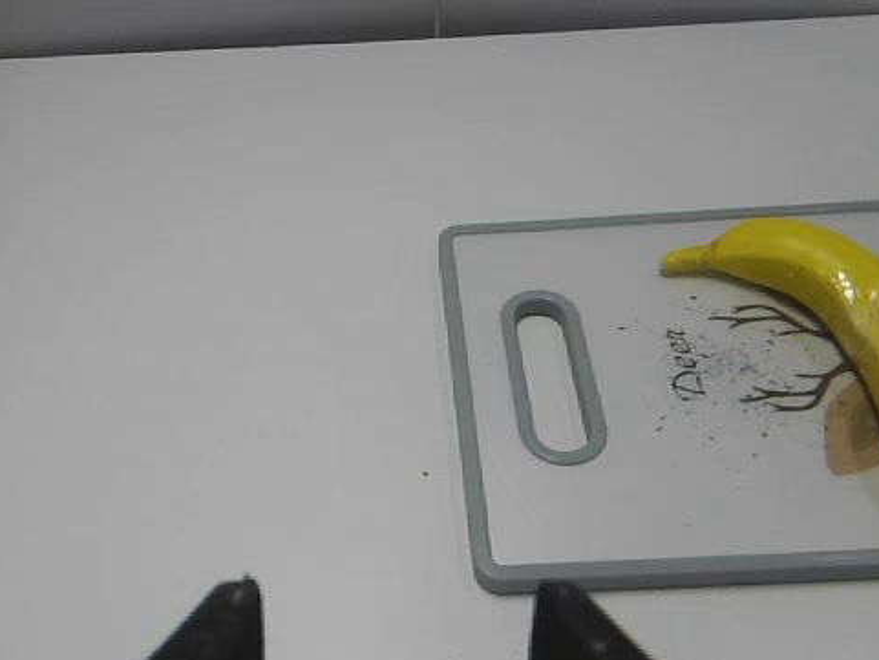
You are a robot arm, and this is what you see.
### Which direction in the image should the glossy yellow curved plastic banana seen at (867, 330) move to be in line with the gripper? Say right or left.
Left

### To bring the white grey-rimmed cutting board seen at (470, 364) to the glossy yellow curved plastic banana seen at (867, 330), should the robot move it toward the left or the right side of the image?
Right

### Would the gripper's fingertips be past the glossy yellow curved plastic banana seen at (867, 330) after a 20 cm push forward?
No

### Hey, if I nudge the gripper 60 cm forward, are the fingertips going to end up past the white grey-rimmed cutting board seen at (470, 364)?
Yes

